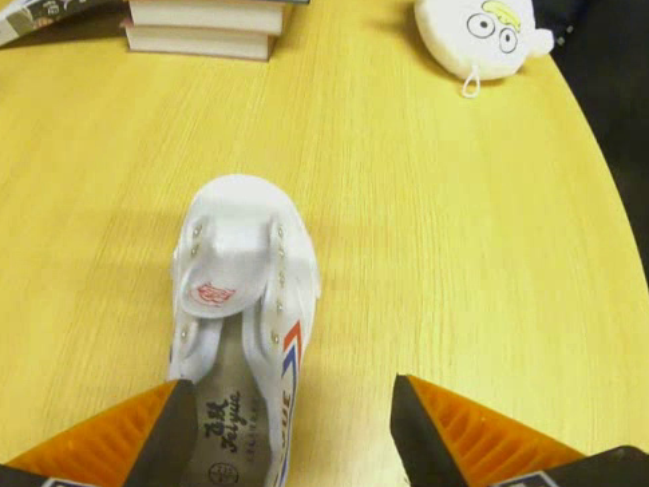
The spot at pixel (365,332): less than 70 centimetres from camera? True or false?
true
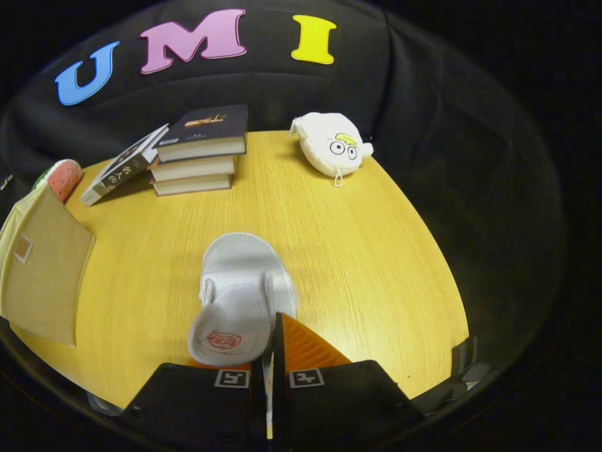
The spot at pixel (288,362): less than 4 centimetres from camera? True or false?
false
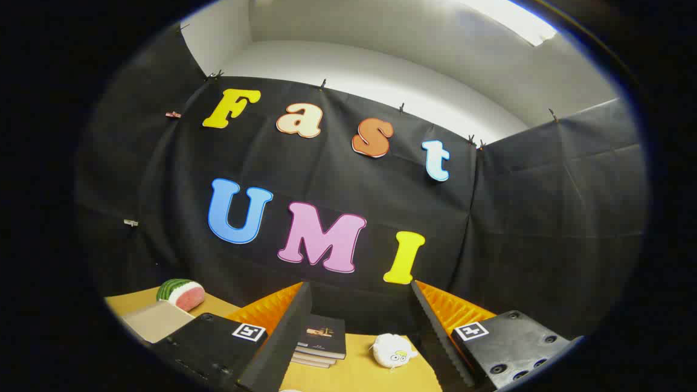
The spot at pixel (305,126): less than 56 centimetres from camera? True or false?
false
